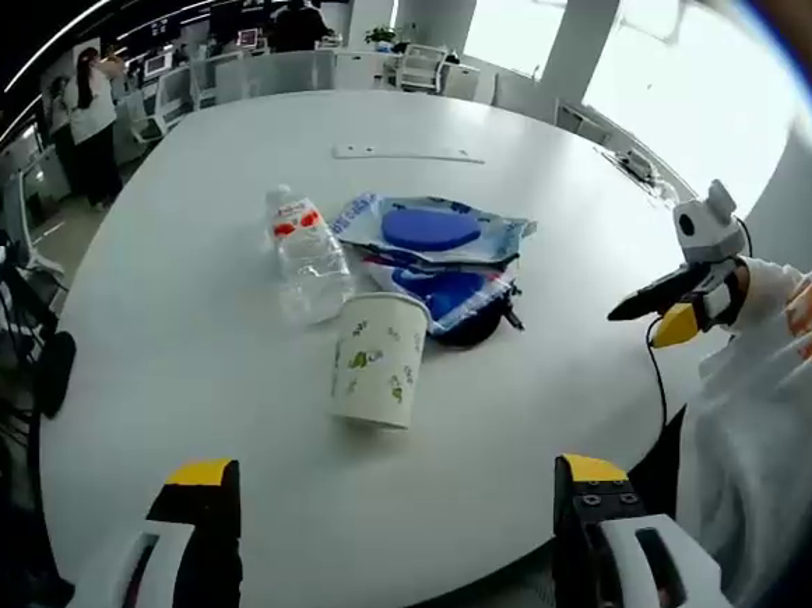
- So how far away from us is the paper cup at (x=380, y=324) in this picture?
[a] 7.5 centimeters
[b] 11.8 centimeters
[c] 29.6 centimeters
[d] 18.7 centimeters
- d
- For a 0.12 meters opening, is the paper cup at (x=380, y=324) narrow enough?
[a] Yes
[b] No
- a
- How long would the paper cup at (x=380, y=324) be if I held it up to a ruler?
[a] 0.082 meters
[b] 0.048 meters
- a
